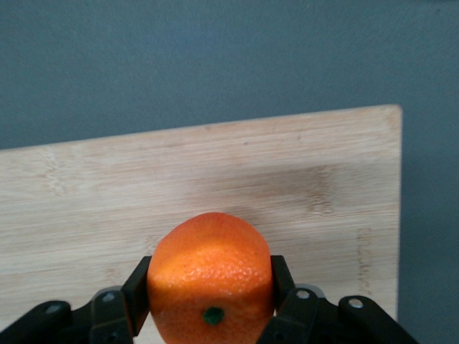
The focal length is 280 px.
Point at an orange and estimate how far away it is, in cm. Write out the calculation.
Position in the image: (209, 276)
Opposite edges: (147, 278), (272, 278)
Size in pixels = 272 - 147 = 125 px
True size ~ 5.8 cm
Depth = focal length * true size / size in pixels = 280 * 5.8 / 125 = 13.0 cm
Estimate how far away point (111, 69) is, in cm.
18.7
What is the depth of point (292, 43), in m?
0.185
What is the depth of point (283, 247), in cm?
20.3
